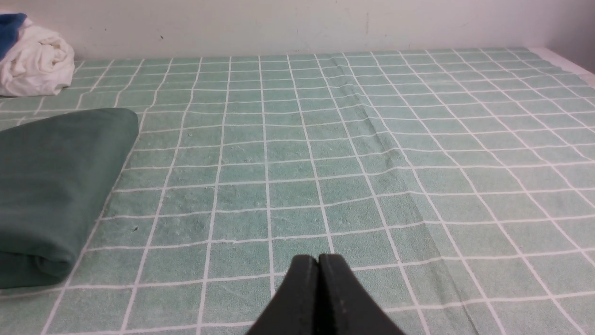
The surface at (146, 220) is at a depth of 15 in.
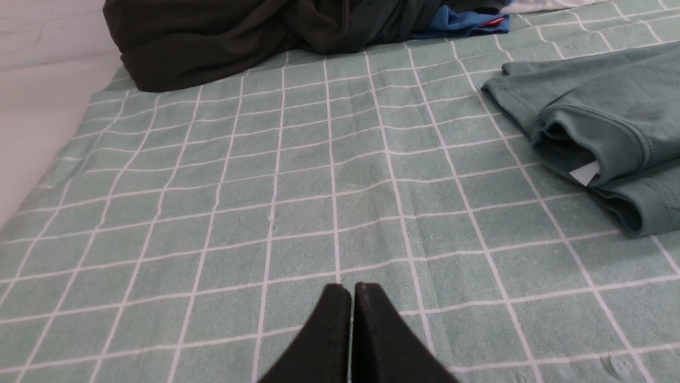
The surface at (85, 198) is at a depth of 16 in.
